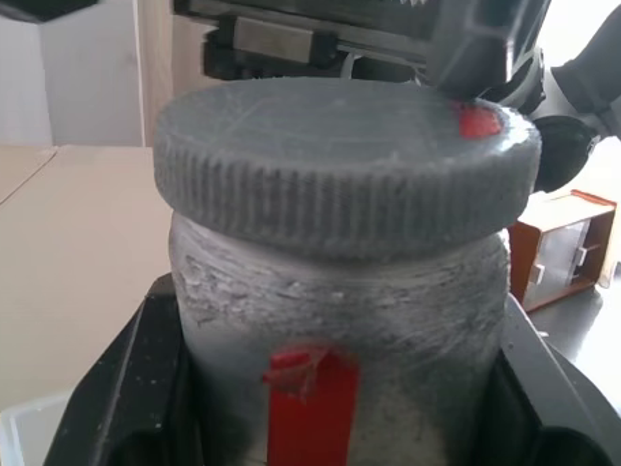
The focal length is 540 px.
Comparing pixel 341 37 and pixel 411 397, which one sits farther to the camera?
pixel 341 37

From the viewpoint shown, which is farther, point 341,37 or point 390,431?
point 341,37

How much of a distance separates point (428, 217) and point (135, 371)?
0.126 feet

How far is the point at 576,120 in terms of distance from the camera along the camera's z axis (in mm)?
315

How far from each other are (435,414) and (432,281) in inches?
0.68

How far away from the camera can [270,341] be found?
0.193ft

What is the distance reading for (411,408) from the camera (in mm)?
62

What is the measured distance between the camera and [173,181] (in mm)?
58

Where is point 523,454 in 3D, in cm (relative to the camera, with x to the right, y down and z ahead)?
(2.4, 2.6, 6.3)

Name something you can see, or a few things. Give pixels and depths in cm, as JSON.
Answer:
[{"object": "jar", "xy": [338, 368], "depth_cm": 5.8}]

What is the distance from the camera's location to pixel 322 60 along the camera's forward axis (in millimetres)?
115

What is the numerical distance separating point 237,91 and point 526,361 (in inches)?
2.00

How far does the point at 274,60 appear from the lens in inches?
4.58

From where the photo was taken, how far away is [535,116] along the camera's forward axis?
0.32m

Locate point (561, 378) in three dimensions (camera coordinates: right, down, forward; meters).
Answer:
(0.030, 0.018, 0.067)

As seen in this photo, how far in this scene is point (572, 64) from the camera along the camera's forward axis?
33.1 cm
